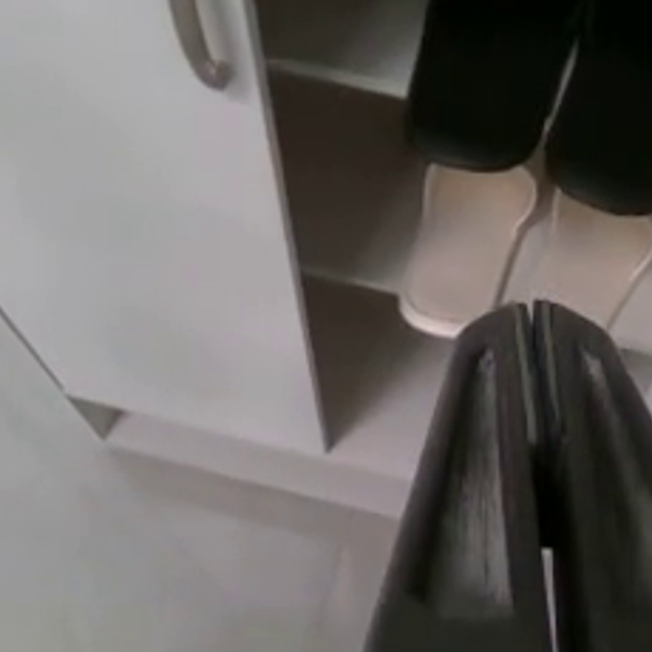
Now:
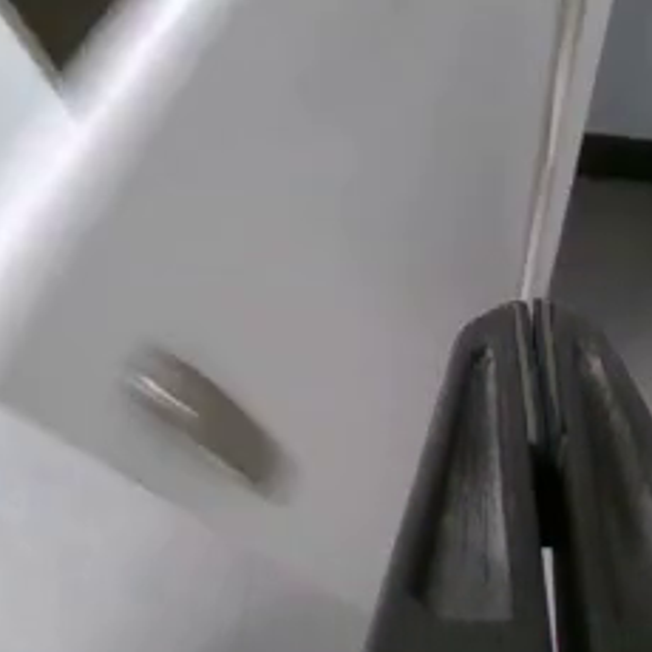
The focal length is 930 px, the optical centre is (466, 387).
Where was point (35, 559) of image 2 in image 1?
[113, 635]
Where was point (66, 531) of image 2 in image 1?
[146, 610]
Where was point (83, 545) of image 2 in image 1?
[162, 626]
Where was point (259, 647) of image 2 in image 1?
out of view
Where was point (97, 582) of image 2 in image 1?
out of view
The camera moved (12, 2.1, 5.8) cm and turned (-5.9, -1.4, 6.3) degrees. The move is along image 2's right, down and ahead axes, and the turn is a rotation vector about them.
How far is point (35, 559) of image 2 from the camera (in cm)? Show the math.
Match in image 1: (113, 635)
Lens distortion: small
Corrected for the turn = (113, 635) rotated by (5.9, 1.4, -6.3) degrees = (170, 568)
Parallax in x = 170 − 35 = 135 px
Pixels from centre = 170 − 466 = -296 px
Depth = (focal length × move right − pixels from centre × move ahead) ÷ parallax = (930 × 12 − (-296) × 5.8) ÷ 135 = (11160 − (-1716.8)) ÷ 135 = 12876.8 ÷ 135 = 95.4 cm
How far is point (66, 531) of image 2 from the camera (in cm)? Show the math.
Match in image 1: (146, 610)
Lens distortion: small
Corrected for the turn = (146, 610) rotated by (5.9, 1.4, -6.3) degrees = (198, 541)
Parallax in x = 198 − 66 = 132 px
Pixels from centre = 198 − 466 = -268 px
Depth = (focal length × move right − pixels from centre × move ahead) ÷ parallax = (930 × 12 − (-268) × 5.8) ÷ 132 = (11160 − (-1554.4)) ÷ 132 = 12714.4 ÷ 132 = 96.3 cm
